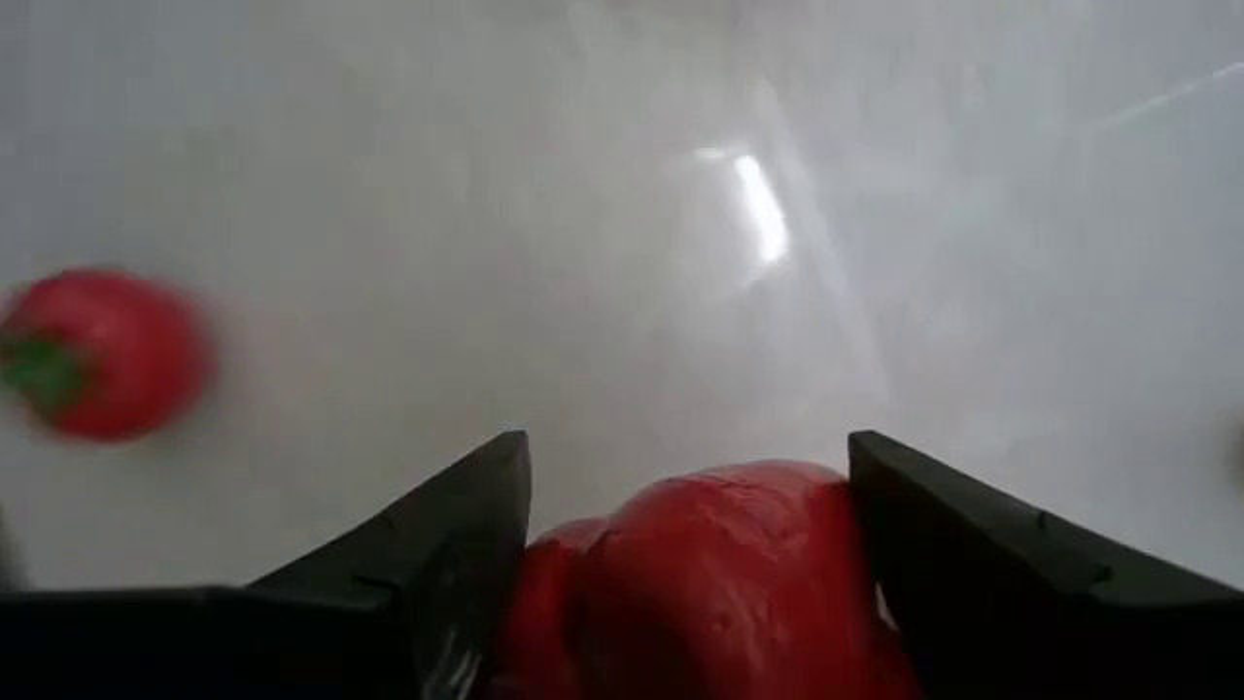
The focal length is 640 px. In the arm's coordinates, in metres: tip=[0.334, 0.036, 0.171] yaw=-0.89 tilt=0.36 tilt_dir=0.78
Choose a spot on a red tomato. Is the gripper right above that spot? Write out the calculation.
Red tomato: pixel (105, 362)
Spot straight below the gripper: (689, 463)
Offset right in the picture ≈ -0.210 m
Offset up in the picture ≈ 0.016 m
Picture right, in the arm's axes = (cos(yaw), sin(yaw)) = (cos(-0.89), sin(-0.89)) = (0.629, -0.777)
Picture up, in the arm's axes = (-sin(yaw), cos(yaw)) = (0.777, 0.629)
Move = offset right × picture right + offset up × picture up = -0.210 × (0.629, -0.777) + 0.016 × (0.777, 0.629) = (-0.120, 0.173) m
Goal = tip + move = (0.334, 0.036) + (-0.120, 0.173) = (0.214, 0.209) m
Distance to move = √((-0.120)² + 0.173²) = 0.211 m
Lined up (within 0.02 m)? 0.211 ≥ 0.02, so no
